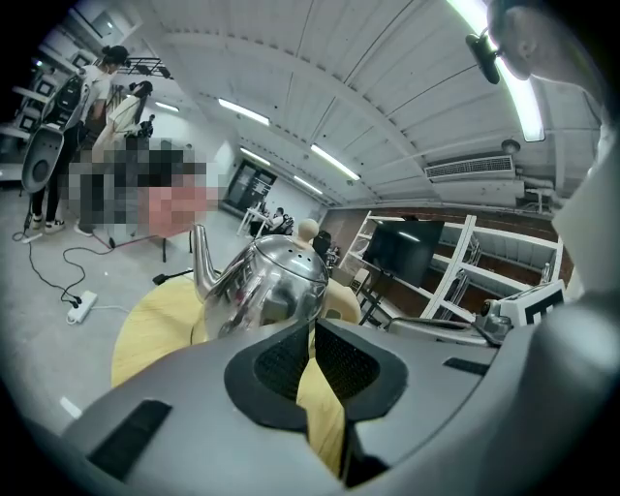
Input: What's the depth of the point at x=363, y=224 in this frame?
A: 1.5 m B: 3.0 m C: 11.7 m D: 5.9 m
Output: B
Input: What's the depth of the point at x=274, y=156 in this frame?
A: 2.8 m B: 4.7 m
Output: B
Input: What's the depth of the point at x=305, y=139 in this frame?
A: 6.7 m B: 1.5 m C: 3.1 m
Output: C
